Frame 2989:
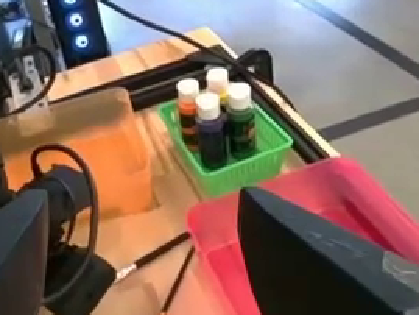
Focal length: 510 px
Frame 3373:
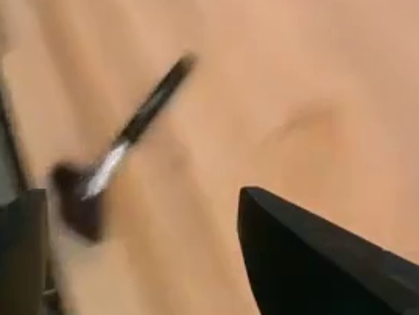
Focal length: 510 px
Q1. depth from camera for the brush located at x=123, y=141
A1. Around 0.34 m

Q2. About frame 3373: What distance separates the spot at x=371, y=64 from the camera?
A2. Around 0.27 m

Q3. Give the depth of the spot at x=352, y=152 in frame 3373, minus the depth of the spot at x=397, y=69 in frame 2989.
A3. -2.00 m

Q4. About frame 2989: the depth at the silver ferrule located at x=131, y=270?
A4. Around 0.55 m

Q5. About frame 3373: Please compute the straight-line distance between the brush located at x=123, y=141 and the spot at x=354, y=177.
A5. Around 0.14 m

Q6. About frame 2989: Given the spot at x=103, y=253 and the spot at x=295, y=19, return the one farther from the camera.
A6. The spot at x=295, y=19

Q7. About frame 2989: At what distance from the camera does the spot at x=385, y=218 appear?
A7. Around 0.54 m

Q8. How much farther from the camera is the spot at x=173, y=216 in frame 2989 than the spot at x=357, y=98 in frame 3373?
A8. 0.34 m

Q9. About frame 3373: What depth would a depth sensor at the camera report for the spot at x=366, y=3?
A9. Around 0.27 m

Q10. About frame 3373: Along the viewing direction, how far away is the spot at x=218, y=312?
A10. Around 0.31 m

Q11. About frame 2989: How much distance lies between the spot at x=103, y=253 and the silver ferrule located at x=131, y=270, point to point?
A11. Around 0.04 m

